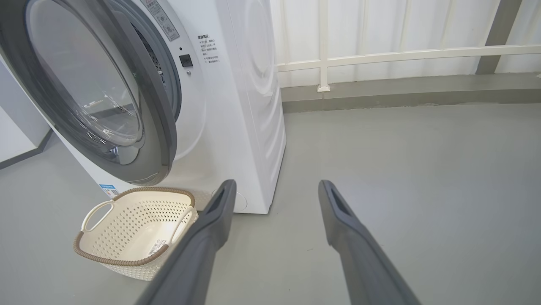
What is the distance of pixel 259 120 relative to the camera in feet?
1.69

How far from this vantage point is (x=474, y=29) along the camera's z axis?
0.88 metres

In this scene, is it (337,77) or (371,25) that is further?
(337,77)

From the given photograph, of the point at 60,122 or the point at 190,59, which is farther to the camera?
the point at 60,122

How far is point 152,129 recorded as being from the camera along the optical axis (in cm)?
32.5

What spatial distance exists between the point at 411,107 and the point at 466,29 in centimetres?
41.2

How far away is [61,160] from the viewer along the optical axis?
1145 mm

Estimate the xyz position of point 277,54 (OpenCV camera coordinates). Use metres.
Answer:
(0.027, -0.490, 1.028)

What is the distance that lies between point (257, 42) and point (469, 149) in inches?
30.99

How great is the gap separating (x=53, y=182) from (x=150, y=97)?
46.84 inches

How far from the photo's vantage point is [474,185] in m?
0.56

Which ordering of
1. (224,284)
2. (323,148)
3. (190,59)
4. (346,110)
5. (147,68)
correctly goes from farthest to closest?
(346,110) > (323,148) > (224,284) > (190,59) > (147,68)

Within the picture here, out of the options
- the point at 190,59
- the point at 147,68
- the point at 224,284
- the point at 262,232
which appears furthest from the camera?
the point at 262,232

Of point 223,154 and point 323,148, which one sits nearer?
point 223,154

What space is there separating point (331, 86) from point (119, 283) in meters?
1.21

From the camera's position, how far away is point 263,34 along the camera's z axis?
0.52m

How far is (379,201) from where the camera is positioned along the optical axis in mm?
579

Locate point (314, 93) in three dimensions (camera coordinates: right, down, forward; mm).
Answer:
(227, -312, 1087)

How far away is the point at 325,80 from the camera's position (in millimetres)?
1034

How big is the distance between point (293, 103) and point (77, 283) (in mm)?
1041

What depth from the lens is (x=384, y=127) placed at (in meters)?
0.88

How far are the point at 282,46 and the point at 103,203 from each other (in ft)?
3.14

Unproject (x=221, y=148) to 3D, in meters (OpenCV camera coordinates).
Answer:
(-0.115, -0.009, 0.468)
